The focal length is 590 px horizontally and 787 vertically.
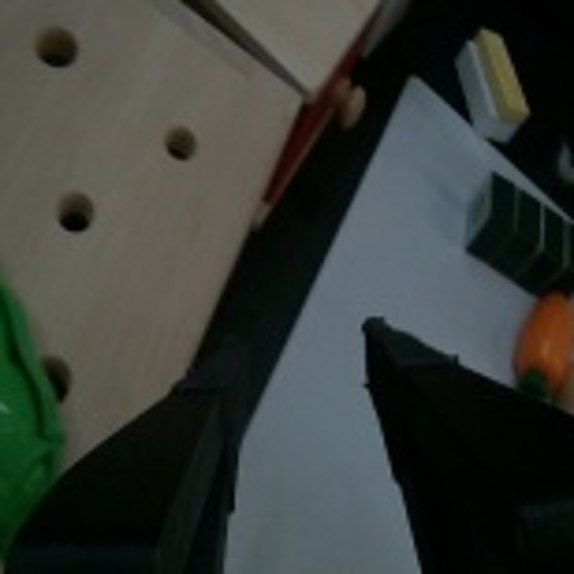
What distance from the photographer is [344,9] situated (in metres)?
0.326

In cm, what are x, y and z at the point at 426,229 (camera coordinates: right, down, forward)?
(10.6, -3.3, 44.0)

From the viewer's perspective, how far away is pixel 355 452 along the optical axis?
35.7cm

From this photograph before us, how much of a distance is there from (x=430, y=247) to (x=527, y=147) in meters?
0.156

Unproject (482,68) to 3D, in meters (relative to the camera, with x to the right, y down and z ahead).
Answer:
(0.171, -0.143, 0.502)

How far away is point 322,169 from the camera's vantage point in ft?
1.407

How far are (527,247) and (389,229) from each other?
0.337 feet

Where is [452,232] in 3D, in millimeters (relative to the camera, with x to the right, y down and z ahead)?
(128, -31, 447)

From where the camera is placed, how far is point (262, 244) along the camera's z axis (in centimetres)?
38.9

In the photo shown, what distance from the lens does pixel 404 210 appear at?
1.443 ft

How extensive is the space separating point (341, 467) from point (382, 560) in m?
0.046

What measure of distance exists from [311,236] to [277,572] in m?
0.167

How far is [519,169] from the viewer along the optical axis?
1.651 feet

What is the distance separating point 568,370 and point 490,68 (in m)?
0.209

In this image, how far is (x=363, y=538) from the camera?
340mm

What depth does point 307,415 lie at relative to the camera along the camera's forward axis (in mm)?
356

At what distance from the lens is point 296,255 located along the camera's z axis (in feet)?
1.295

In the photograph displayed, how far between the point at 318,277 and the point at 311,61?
124mm
